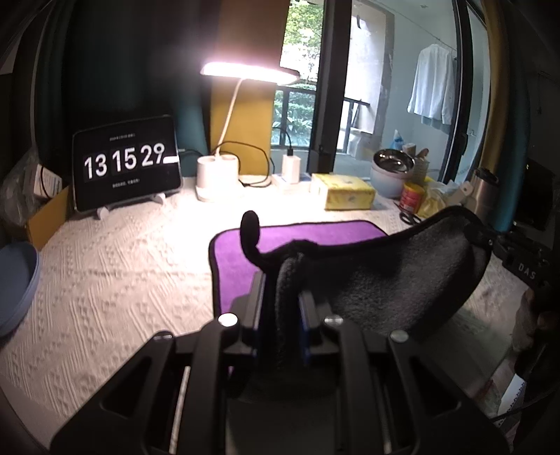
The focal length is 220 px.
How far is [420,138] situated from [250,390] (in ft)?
9.04

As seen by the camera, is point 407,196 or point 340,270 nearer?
point 340,270

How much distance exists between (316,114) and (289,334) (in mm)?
677

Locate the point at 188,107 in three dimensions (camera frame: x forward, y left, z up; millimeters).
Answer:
(387, 194, 258)

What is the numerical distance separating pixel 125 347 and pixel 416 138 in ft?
9.38

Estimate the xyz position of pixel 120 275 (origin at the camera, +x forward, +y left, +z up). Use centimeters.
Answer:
(21.7, 20.3, -6.4)

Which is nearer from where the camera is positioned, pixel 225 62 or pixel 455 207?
pixel 455 207

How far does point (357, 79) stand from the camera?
2021mm

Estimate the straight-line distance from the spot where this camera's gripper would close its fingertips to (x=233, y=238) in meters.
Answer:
0.20

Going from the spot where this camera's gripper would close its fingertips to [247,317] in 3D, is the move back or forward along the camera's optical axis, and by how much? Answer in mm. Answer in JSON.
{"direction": "back", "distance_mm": 51}

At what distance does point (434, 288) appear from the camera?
0.13 m

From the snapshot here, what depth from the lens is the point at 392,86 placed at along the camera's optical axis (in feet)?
5.75

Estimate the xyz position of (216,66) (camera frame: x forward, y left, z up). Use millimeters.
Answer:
(226, 84, 220)

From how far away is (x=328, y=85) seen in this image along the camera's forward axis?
0.53 m

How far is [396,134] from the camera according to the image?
564 millimetres

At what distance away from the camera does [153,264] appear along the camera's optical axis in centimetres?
24.7

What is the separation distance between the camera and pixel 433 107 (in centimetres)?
124.6

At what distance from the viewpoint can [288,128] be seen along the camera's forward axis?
2.16 meters

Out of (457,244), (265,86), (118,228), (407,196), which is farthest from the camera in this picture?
(407,196)

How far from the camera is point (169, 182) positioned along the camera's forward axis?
0.41 m

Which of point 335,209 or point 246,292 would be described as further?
point 335,209

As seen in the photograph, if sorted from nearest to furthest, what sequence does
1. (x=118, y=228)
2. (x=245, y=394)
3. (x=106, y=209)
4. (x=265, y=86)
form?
(x=245, y=394)
(x=118, y=228)
(x=106, y=209)
(x=265, y=86)

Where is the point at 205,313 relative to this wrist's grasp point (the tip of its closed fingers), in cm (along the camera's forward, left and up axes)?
(7.1, 7.5, -5.5)

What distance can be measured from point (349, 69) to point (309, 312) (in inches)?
117.26

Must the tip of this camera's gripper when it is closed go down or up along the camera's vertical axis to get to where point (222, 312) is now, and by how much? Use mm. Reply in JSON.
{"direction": "down", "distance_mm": 53}

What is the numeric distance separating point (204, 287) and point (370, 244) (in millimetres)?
184

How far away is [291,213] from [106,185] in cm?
38.5
